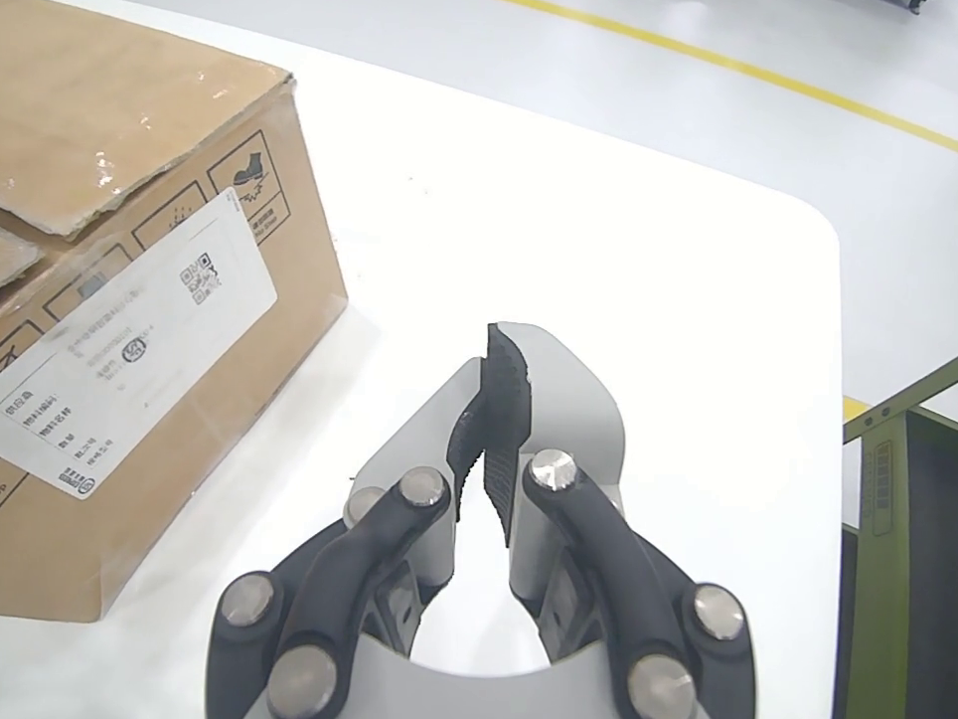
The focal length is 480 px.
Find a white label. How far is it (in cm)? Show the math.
Pixel: (115, 341)
Opposite edges: (13, 463), (254, 240)
Span in pixels = sqrt((254 - 13)^2 + (463 - 240)^2) = 328 px
Real span ≈ 12.7 cm
Depth = focal length * real span / span in pixels = 480 * 12.7 / 328 = 18.6 cm
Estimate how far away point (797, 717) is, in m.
0.23
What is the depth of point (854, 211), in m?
1.48
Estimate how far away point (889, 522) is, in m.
0.46
